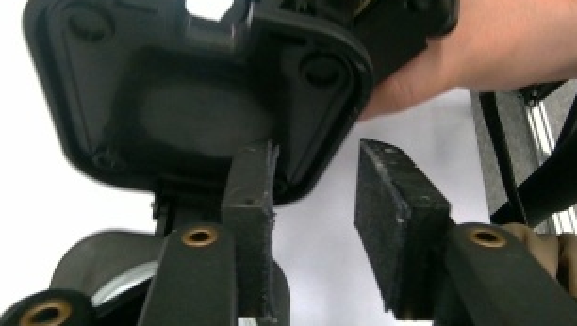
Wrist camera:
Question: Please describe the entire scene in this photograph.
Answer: Two dark gripper jaws extend into view from the lower part of the image, above a white surface. A black plastic piece with rounded corners and a raised rim occupies the upper left, and part of a person's hand or arm is visible at the upper right. Dark cables and a metallic strip appear along the right side.

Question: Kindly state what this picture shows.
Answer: The picture shows a close view of a gripper's dark jaws near a black, rimmed plastic object over a white surface, with part of a person's hand or arm in view.

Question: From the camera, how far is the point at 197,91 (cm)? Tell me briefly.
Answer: It's 9.3 centimeters away.

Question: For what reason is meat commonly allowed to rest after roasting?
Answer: Resting helps the meat retain its juices when it is carved.

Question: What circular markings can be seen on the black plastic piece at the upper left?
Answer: Round, ring-like molded features are visible near its corners.

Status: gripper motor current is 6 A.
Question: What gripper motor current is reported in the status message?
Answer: The reported gripper motor current is 6 A.

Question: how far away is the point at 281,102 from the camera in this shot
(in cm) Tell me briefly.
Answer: Approximately 9.6 centimeters.

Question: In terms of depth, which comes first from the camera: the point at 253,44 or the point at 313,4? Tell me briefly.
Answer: Closer: the point at 253,44

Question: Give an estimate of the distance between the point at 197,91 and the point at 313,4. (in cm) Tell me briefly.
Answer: Close to 6.5 centimeters.

